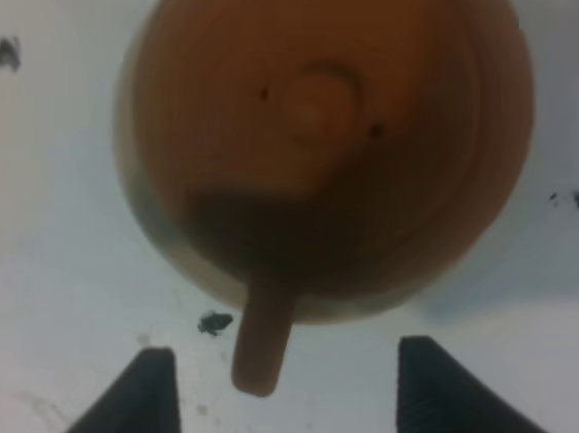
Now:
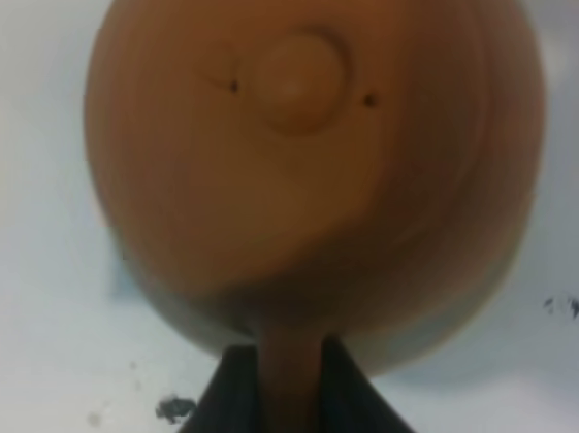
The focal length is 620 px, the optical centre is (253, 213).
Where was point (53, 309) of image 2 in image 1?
[98, 246]
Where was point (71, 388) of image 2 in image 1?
[122, 314]
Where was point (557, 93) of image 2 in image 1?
out of view
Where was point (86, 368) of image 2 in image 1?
[133, 295]
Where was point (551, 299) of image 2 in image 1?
[556, 194]
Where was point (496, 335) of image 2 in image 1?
[503, 231]
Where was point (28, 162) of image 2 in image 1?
[61, 116]
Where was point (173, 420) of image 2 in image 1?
[214, 333]
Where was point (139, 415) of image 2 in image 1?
[184, 333]
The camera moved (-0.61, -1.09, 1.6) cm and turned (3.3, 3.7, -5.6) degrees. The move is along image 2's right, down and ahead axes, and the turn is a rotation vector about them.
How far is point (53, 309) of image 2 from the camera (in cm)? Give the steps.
Same point in image 1: (98, 246)
Lens distortion: small
Without the rotation = (98, 246) rotated by (-3.3, -3.7, 5.6) degrees = (50, 265)
Parallax in y = 265 − 309 = -44 px
Pixels from centre = 265 − 213 = 52 px
Depth = (focal length × move down − pixels from centre × move ahead) ÷ parallax = (620 × (-1.09) − 52 × 1.6) ÷ (-44) = (-675.8 − 83.2) ÷ (-44) = -759 ÷ (-44) = 17.2 cm
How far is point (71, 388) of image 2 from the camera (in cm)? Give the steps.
Same point in image 1: (122, 314)
Lens distortion: small
Without the rotation = (122, 314) rotated by (-3.3, -3.7, 5.6) degrees = (67, 337)
Parallax in y = 337 − 388 = -51 px
Pixels from centre = 337 − 213 = 124 px
Depth = (focal length × move down − pixels from centre × move ahead) ÷ parallax = (620 × (-1.09) − 124 × 1.6) ÷ (-51) = (-675.8 − 198.4) ÷ (-51) = -874.2 ÷ (-51) = 17.1 cm
